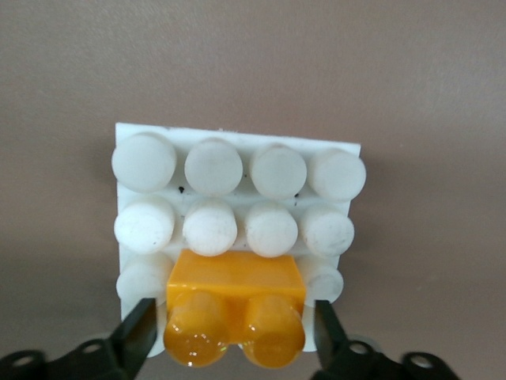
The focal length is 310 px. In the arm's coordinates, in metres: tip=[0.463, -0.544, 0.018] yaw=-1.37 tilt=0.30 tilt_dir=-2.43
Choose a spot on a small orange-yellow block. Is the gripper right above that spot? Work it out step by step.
Small orange-yellow block: pixel (231, 297)
Where the gripper would land: (236, 309)
Error right in the image ≈ -0.004 m
Error up in the image ≈ 0.026 m
Image right, in the arm's axes = (cos(yaw), sin(yaw)) = (cos(-1.37), sin(-1.37)) = (0.199, -0.980)
Image up, in the arm's axes = (-sin(yaw), cos(yaw)) = (0.980, 0.199)
Move = error right × image right + error up × image up = -0.004 × (0.199, -0.980) + 0.026 × (0.980, 0.199) = (0.025, 0.009) m
New position = tip + move = (0.463, -0.544) + (0.025, 0.009) = (0.488, -0.535) m
Length of the move = √(0.025² + 0.009²) = 0.027 m
Lined up (within 0.02 m)? 0.027 ≥ 0.02, so no
